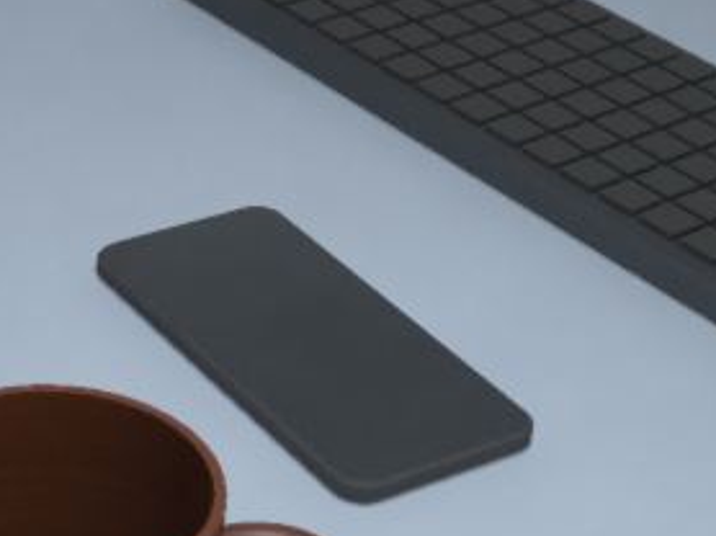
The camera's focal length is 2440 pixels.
Between the point at <233, 315> and the point at <444, 32>, the more distant from the lens is the point at <444, 32>.
The camera sees the keyboard @ <624, 140> at a depth of 901 millimeters.
The distance between the lens and the point at <444, 418> is 749 millimeters.
Taking depth into account, the point at <323, 498> and the keyboard @ <624, 140> are 239 millimeters apart.
In this image, the depth of the point at <32, 400> is roughly 615 millimeters.
Going straight from the point at <271, 9> to the point at <418, 269> covers 176 millimeters.
Measured from the camera, the farther of the point at <271, 9> and the point at <418, 269> is the point at <271, 9>.
